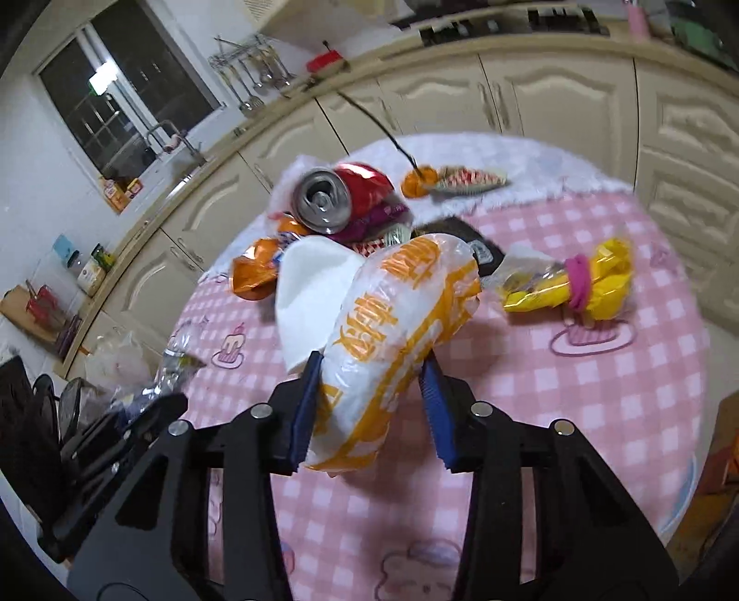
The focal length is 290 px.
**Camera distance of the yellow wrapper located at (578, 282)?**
Depth: 122mm.

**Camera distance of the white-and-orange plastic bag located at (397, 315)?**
Depth: 105mm.

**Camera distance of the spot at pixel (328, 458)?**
Depth: 95mm.

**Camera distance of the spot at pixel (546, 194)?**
Depth: 196mm.

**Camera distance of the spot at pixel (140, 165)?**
Depth: 1136mm.

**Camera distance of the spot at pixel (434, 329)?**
Depth: 109mm.

